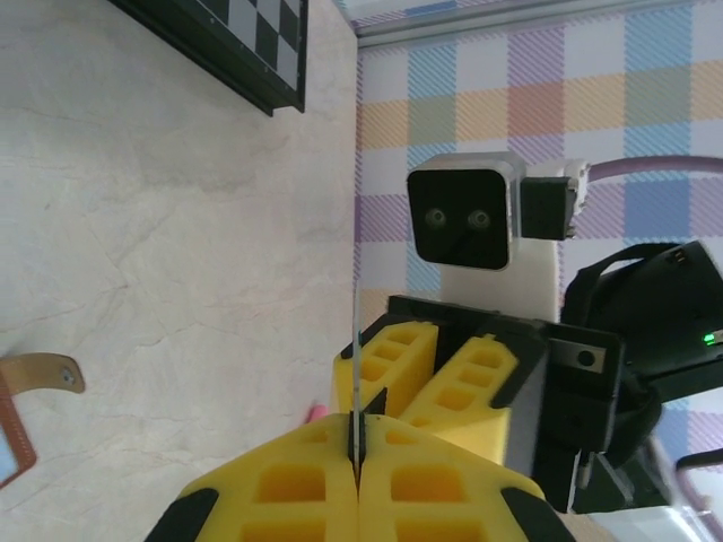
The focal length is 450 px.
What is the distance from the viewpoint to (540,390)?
14.5 centimetres

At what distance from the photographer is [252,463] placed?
6.9 centimetres

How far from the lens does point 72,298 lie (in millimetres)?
278

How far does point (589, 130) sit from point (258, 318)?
608 millimetres

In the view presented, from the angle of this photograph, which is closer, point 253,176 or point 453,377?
point 453,377

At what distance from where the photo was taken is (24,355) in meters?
0.243

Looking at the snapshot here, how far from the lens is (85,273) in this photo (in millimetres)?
287

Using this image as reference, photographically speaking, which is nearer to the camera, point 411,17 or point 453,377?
point 453,377

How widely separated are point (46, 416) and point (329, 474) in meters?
0.273

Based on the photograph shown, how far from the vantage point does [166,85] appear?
350mm

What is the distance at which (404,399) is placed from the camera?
0.148 m

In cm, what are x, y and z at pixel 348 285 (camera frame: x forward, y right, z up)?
(74.6, -1.1, -2.1)

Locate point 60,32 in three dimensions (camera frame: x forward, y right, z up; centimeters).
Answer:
(26.8, -18.0, 14.7)

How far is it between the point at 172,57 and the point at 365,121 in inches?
20.96

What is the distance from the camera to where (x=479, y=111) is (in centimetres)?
77.6

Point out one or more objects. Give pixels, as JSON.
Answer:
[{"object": "card", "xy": [356, 360]}]

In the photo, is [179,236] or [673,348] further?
[179,236]

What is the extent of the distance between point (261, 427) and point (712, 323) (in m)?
0.424
